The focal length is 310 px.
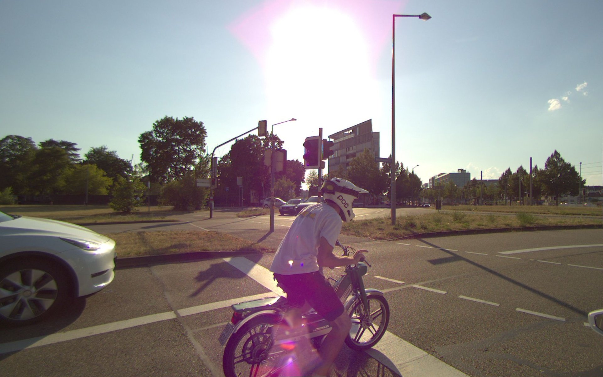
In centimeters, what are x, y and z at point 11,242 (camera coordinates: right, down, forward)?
(-310, 52, 328)

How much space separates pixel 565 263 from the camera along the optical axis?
6726mm

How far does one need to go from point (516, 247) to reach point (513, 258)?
5.89 ft

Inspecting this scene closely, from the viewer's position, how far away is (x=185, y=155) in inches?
2840

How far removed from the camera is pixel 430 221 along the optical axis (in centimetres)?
1398

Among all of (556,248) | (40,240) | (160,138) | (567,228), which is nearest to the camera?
(40,240)

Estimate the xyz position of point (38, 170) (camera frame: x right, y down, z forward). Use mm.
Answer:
(-56796, -4198, 66252)

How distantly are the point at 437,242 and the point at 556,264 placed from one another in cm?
302

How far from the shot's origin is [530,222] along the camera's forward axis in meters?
14.3

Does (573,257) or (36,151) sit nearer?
(573,257)

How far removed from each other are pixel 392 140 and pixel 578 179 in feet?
301

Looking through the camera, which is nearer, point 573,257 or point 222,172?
point 573,257

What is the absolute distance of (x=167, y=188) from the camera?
1234 inches

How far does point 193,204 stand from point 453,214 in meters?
27.8

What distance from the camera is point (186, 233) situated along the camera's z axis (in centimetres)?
998

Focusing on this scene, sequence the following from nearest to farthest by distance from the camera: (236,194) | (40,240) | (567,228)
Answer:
1. (40,240)
2. (567,228)
3. (236,194)

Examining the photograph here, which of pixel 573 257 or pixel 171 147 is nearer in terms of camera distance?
pixel 573 257

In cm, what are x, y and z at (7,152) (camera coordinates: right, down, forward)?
(-6773, -840, 7069)

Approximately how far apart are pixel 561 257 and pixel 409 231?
442cm

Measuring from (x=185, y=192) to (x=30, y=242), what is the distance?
28669mm

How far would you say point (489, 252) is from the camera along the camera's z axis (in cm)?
780

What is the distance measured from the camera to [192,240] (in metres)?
8.61

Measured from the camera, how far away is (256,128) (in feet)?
63.0
